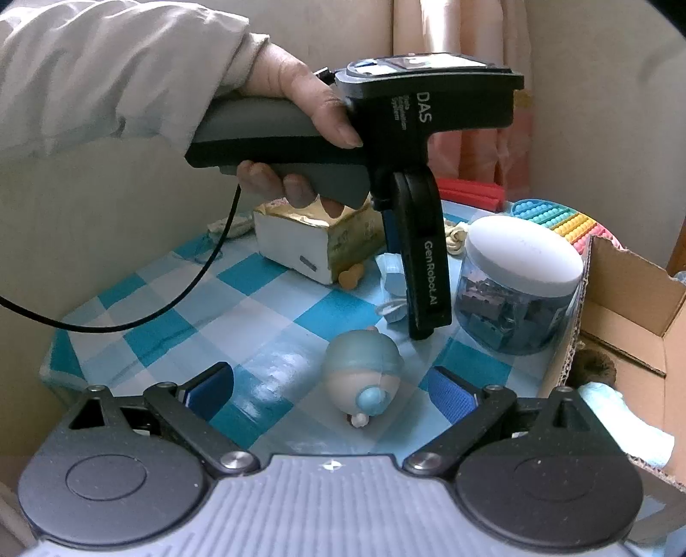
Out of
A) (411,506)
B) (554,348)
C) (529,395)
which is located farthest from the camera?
(554,348)

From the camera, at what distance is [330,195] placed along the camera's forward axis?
0.180m

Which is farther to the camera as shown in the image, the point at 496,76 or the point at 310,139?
the point at 310,139

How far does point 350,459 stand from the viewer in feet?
0.205

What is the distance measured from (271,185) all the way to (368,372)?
0.367ft

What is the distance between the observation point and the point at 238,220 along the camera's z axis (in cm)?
35.0

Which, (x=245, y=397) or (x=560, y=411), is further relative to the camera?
(x=245, y=397)

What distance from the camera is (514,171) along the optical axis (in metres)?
0.795

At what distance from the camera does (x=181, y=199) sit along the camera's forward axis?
0.345 metres

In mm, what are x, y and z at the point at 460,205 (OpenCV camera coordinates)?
(183, -127, 425)

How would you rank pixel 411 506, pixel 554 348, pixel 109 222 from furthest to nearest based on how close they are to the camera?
1. pixel 109 222
2. pixel 554 348
3. pixel 411 506

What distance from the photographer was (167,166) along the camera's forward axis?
1.018ft

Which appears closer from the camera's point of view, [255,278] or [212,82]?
[212,82]

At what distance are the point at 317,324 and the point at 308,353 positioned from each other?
0.095ft

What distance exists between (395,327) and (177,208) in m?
0.289

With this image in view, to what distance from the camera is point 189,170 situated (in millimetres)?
336

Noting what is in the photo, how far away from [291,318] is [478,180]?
0.564 m

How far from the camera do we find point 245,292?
0.278 metres

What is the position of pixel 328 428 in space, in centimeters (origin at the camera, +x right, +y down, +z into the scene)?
(-0.3, 7.8, 17.3)

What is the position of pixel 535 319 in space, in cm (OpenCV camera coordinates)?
(13.8, 1.8, 18.8)

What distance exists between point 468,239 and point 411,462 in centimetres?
18.7

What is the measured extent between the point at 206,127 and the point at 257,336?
0.152 meters

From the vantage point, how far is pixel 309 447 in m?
0.163
